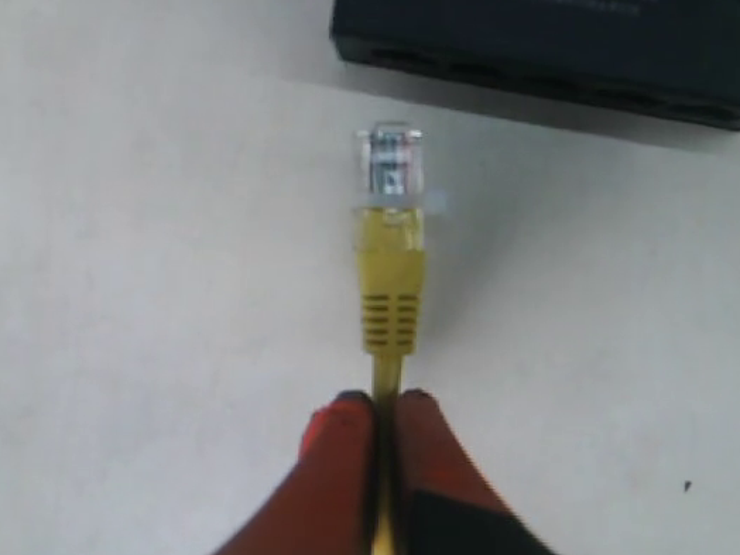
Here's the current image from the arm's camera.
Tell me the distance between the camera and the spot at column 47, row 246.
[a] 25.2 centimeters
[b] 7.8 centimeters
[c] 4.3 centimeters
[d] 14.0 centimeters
[d]
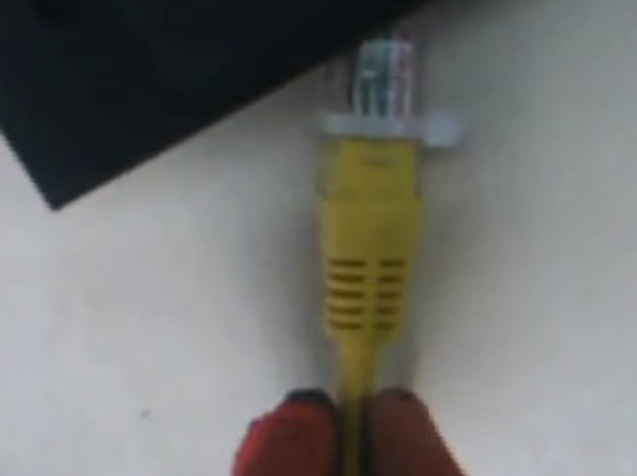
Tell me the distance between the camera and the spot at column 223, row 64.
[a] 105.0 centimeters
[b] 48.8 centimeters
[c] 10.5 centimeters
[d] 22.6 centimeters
[c]
